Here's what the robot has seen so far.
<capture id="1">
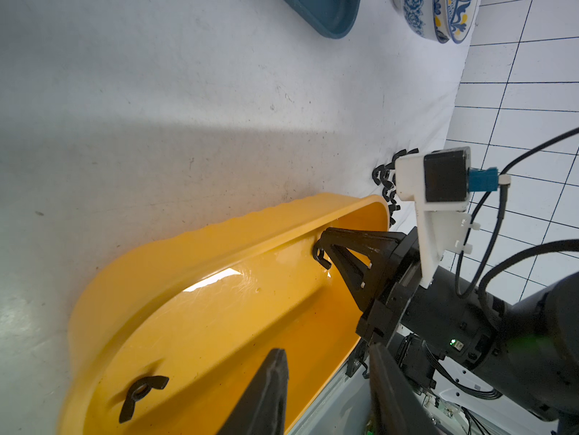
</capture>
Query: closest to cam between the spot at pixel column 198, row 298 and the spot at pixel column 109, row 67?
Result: spot at pixel column 109, row 67
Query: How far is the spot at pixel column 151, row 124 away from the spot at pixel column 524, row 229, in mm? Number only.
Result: 741
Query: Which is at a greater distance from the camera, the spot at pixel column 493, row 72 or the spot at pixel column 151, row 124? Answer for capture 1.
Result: spot at pixel column 493, row 72
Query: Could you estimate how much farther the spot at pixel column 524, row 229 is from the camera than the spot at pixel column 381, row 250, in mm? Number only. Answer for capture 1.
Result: 326
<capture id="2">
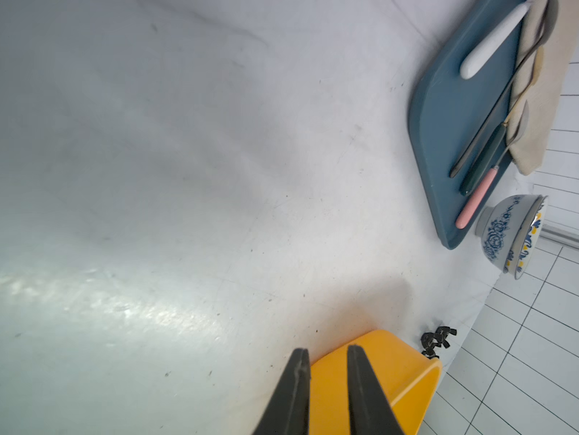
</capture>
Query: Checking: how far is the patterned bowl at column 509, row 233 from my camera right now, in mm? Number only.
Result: 291
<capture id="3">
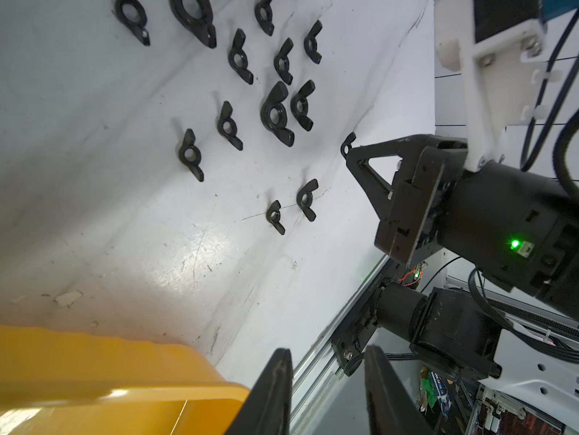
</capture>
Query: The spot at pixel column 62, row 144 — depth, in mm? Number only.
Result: 121
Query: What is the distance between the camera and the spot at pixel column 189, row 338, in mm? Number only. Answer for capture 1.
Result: 186
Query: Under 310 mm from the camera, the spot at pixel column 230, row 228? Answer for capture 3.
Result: Yes
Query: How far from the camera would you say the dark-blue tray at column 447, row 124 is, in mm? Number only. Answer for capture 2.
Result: 200
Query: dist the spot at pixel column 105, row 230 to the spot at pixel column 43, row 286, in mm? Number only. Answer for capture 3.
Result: 32
